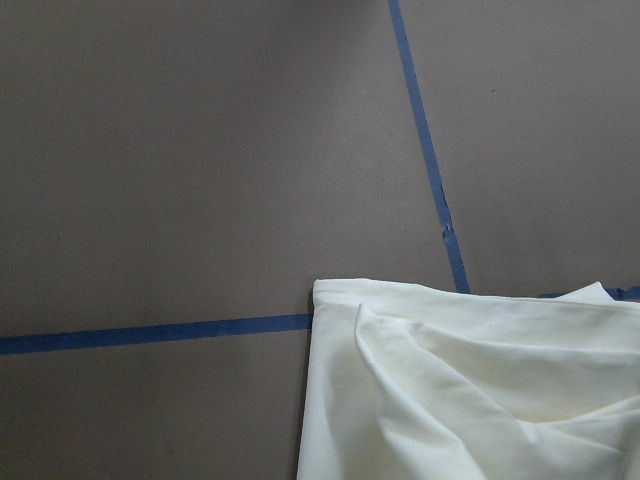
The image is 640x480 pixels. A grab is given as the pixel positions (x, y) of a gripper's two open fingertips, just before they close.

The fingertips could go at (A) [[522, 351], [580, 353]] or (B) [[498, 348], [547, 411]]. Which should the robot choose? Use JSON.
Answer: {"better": "A", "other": "misses"}

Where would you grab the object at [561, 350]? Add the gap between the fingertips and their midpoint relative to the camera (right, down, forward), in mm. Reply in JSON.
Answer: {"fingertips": [[546, 329], [556, 375]], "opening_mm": 31, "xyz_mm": [154, 73, 311]}

